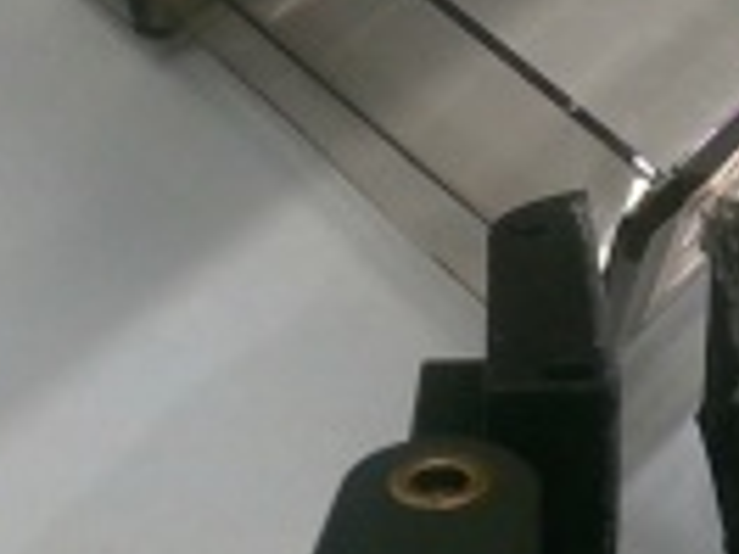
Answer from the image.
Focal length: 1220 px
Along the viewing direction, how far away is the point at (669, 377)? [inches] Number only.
4.4
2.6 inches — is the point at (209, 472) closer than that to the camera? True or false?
false
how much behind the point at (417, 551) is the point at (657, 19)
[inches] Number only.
3.0
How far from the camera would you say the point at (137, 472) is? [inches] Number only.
4.7
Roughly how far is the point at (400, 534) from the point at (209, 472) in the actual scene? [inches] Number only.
2.1
